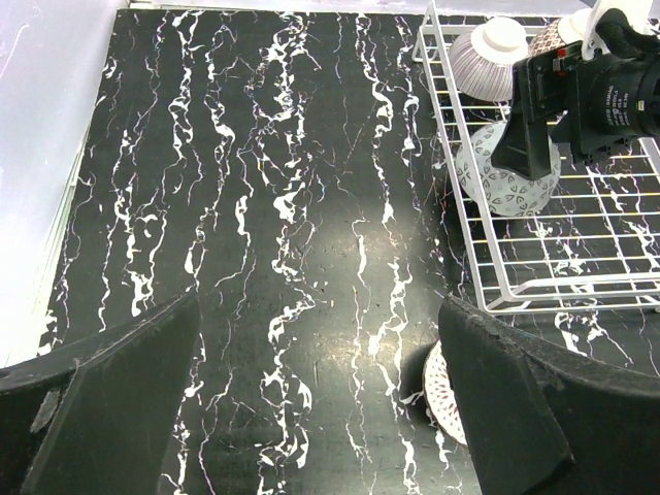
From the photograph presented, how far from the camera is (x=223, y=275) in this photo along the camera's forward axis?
456 millimetres

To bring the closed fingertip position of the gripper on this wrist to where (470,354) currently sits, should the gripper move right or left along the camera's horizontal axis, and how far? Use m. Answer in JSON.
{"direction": "right", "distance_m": 0.046}

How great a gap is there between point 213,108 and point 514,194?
0.393 metres

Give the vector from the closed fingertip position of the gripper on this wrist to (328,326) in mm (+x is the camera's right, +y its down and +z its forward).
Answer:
(8, 64, 290)

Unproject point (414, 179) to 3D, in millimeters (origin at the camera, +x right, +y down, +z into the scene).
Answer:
(117, -90, 516)

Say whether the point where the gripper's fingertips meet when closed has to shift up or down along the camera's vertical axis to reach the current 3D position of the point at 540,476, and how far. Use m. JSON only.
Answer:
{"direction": "down", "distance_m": 0.029}

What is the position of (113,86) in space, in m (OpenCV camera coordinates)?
(-0.289, -0.228, 0.554)

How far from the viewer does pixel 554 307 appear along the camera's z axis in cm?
45.9

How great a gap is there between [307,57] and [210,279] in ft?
1.183

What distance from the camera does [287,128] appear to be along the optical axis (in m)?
0.539

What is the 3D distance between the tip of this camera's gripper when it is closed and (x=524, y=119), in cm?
29.0

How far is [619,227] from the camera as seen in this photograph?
0.501 metres

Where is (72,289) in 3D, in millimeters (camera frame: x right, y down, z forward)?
(-276, 43, 442)

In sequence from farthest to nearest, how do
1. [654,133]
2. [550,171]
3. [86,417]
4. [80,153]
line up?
1. [80,153]
2. [550,171]
3. [654,133]
4. [86,417]

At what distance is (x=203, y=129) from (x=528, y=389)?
1.718 feet

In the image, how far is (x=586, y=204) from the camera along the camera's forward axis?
512 millimetres

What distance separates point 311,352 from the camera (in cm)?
42.8

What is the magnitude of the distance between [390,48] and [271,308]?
431 mm

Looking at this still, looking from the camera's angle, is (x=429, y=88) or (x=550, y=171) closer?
(x=550, y=171)

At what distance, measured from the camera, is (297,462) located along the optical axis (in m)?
0.387

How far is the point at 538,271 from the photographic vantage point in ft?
1.557

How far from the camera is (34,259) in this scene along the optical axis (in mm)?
465

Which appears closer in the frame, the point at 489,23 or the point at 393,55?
the point at 489,23

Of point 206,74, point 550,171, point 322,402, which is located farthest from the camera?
point 206,74

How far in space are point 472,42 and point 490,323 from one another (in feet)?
1.564

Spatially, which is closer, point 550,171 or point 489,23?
point 550,171

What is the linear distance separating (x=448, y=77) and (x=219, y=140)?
11.54 inches
